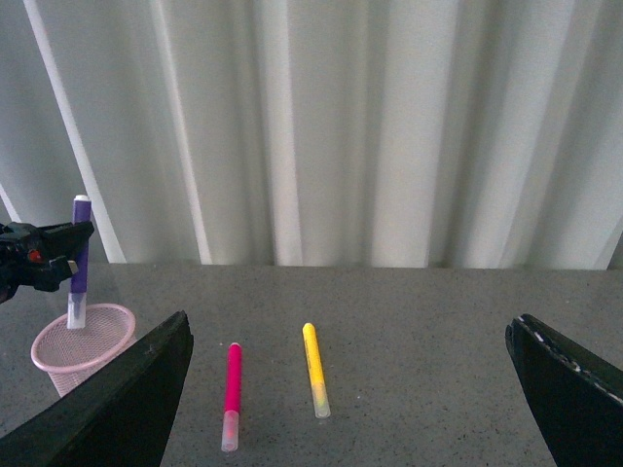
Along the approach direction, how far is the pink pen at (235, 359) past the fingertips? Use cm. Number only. 24.9
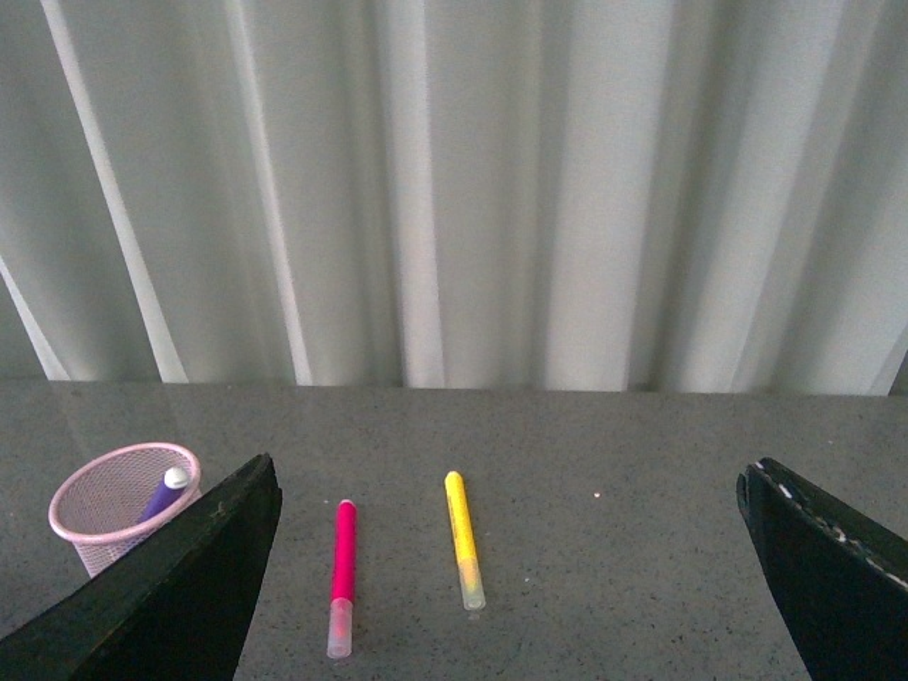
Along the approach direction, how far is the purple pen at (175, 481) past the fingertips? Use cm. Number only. 20.0
